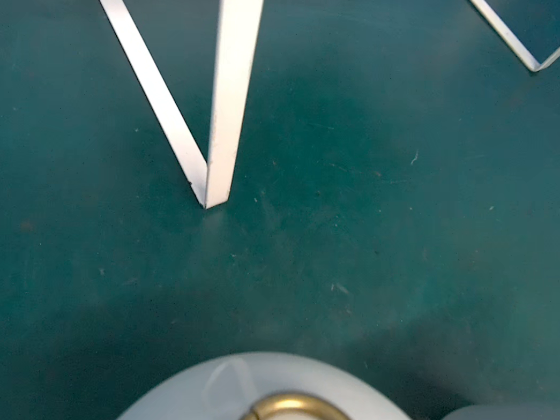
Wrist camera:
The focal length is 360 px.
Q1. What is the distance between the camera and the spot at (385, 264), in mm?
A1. About 180 mm

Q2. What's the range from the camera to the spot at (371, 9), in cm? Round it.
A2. About 27 cm

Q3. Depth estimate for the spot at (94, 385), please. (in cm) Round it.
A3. About 13 cm

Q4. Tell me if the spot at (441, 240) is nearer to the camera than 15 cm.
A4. No

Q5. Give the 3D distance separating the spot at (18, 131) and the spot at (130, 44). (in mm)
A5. About 72 mm

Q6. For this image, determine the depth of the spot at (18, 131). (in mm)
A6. About 159 mm

